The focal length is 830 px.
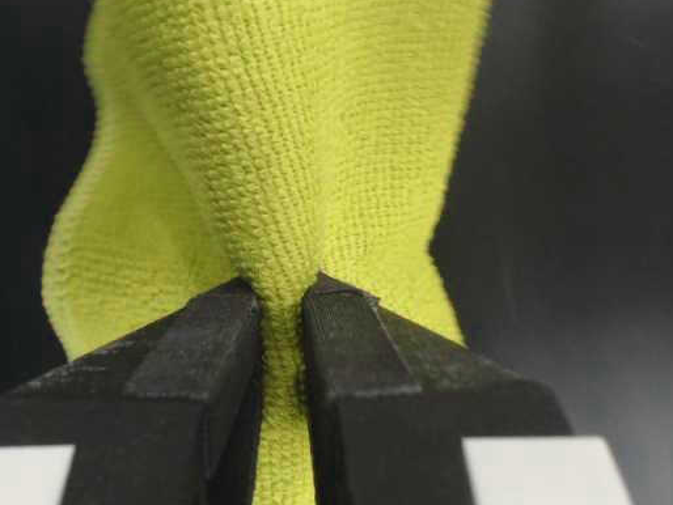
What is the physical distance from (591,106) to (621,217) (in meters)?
0.04

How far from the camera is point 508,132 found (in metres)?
0.27

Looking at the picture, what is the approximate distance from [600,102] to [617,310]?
68mm

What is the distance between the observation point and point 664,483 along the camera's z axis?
28.3 centimetres

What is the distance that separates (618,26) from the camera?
267 mm

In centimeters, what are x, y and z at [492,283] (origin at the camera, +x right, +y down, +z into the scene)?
(5.2, 1.0, 27.8)

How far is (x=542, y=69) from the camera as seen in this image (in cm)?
27.0

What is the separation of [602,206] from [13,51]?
7.47 inches

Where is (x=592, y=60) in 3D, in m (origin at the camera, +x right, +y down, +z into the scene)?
(0.082, -0.061, 0.270)

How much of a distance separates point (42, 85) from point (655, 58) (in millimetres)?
190

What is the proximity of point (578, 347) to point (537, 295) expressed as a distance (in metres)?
0.02

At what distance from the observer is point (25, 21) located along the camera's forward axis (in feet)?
0.78

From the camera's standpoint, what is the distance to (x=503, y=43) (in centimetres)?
26.8

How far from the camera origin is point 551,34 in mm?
269

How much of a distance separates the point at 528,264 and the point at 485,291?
0.054 ft

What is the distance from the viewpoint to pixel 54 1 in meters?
0.24

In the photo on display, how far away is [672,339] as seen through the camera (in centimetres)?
27.8

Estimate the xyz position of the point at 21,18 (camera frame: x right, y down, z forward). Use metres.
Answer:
(-0.091, -0.068, 0.237)
